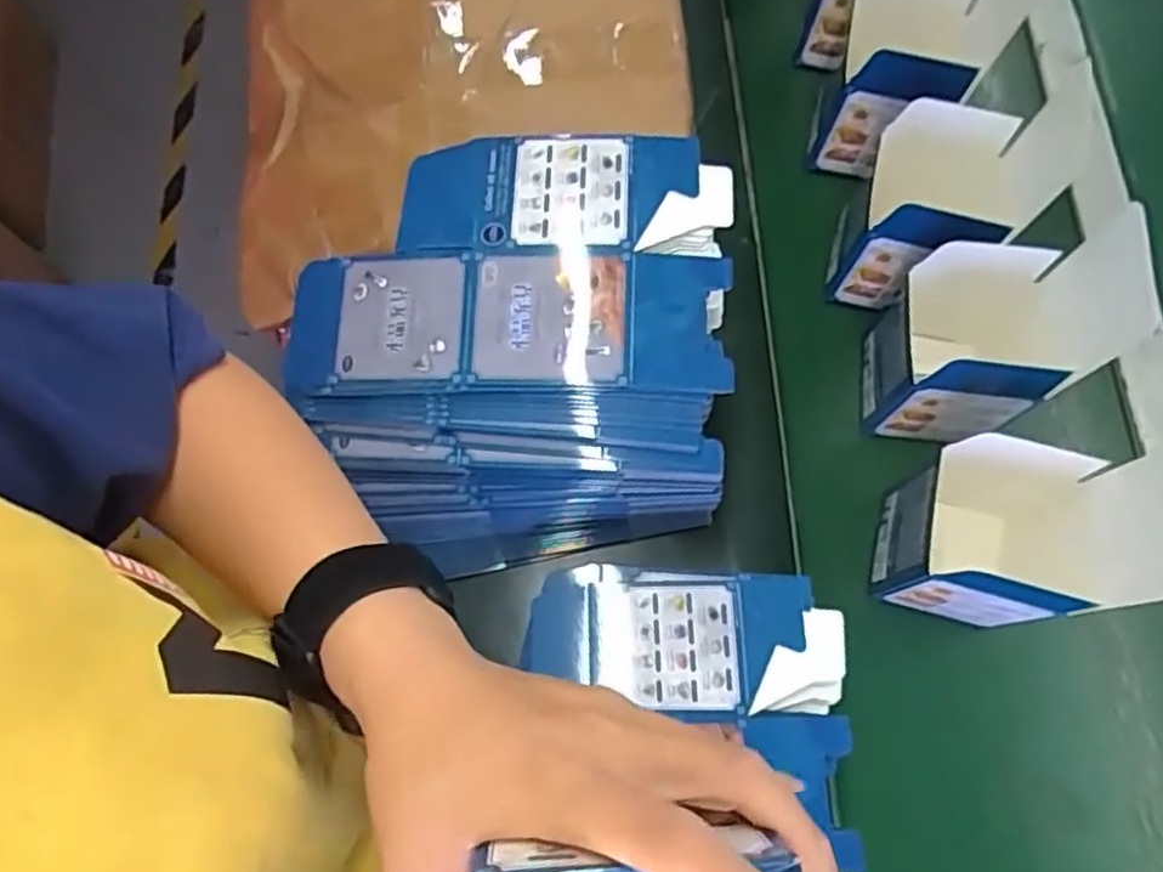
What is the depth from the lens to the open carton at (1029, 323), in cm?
52.7
